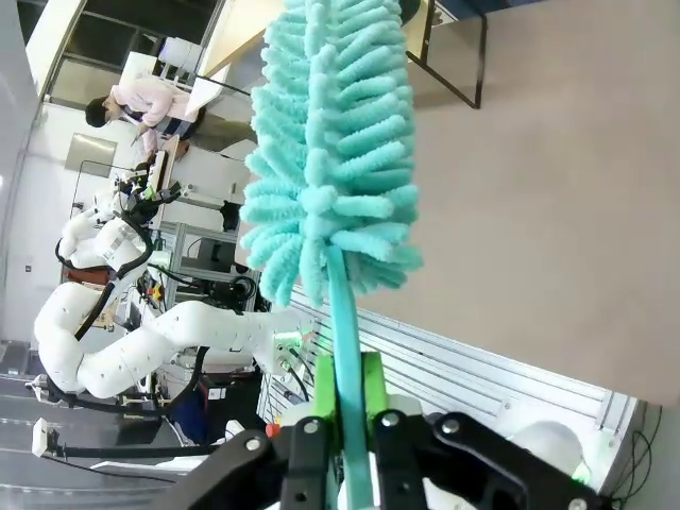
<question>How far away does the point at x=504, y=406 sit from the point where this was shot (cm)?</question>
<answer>Around 60.7 centimeters</answer>
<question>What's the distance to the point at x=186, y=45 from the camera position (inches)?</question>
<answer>Around 161.4 inches</answer>
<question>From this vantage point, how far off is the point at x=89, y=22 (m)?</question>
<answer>Around 4.432 meters</answer>
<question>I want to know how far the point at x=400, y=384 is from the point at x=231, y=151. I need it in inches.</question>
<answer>Around 112.5 inches</answer>
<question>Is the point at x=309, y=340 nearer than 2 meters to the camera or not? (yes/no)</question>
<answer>Yes</answer>
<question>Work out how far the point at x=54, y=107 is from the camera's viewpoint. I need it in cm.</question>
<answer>Around 449.1 centimeters</answer>
